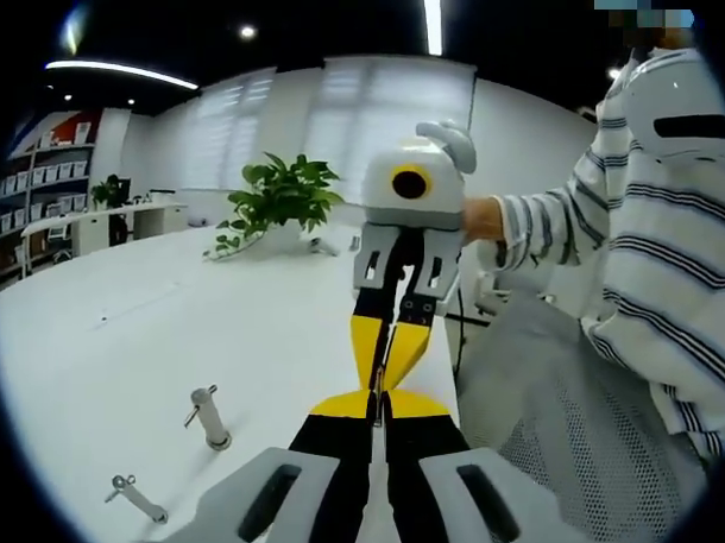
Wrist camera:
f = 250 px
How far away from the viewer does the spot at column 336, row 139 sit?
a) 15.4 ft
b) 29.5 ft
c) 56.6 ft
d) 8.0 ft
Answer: d
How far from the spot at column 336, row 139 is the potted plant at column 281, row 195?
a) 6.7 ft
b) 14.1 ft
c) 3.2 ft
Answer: a
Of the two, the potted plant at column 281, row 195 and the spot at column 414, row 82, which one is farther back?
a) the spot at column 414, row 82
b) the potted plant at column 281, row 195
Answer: a
